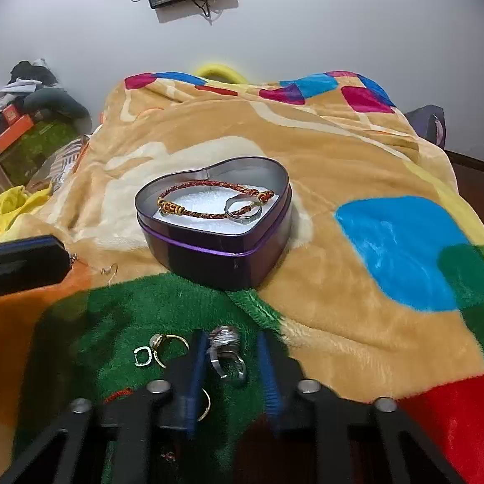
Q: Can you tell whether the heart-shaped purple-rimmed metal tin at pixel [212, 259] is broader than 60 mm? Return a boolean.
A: true
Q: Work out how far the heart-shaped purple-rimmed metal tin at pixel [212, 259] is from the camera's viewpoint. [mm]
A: 121 mm
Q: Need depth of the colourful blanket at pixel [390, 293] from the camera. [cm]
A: 11.3 cm
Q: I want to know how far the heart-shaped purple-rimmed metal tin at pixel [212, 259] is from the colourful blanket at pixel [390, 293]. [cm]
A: 9.3 cm
